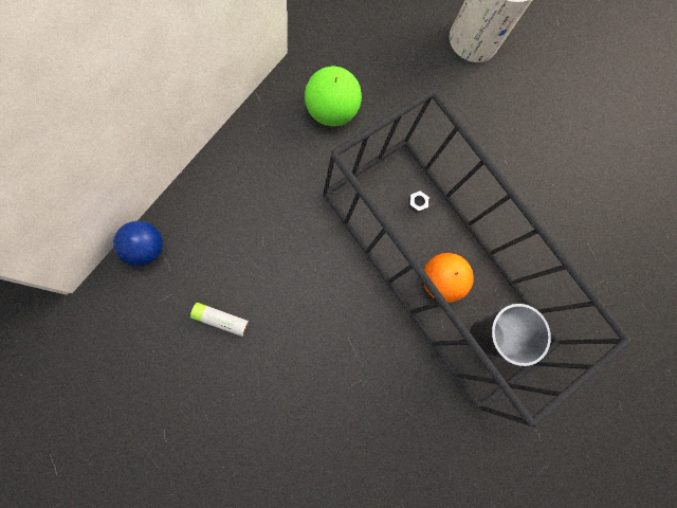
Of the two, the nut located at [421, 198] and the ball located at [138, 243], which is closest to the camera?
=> The ball.
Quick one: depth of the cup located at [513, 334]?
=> 58.6cm.
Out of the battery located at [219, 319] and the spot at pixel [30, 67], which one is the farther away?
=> The battery located at [219, 319].
